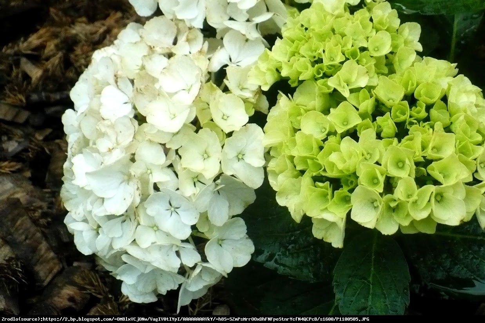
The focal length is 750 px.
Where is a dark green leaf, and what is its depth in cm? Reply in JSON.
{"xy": [484, 254], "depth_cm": 50.7}
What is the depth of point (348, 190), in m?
0.458
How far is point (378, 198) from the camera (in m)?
0.440
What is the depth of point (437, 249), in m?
0.522
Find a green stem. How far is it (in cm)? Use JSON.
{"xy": [453, 40], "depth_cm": 61.8}
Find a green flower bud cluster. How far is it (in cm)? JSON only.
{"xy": [382, 129], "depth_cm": 46.6}
